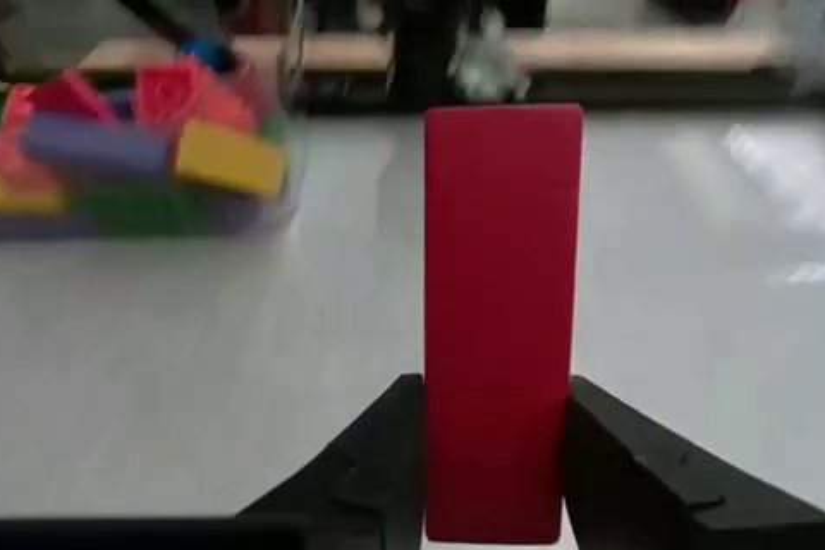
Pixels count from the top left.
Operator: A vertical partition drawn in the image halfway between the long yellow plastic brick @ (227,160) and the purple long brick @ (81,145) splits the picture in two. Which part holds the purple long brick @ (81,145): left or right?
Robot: Left
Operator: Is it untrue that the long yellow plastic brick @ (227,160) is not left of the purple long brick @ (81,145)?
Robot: No
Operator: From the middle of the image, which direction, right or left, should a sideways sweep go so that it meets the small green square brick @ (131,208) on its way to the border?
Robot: Left
